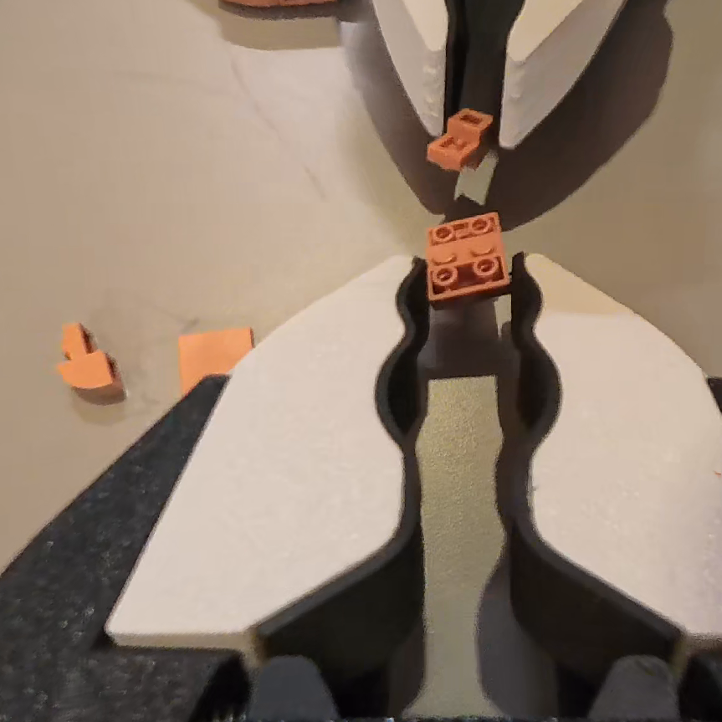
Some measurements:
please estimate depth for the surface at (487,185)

171mm.

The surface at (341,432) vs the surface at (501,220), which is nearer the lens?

The surface at (341,432).

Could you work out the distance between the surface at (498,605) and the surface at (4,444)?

109mm.

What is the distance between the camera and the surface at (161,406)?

158mm.

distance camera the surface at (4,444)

157mm.

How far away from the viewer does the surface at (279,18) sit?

187mm.

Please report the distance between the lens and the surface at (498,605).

143mm.

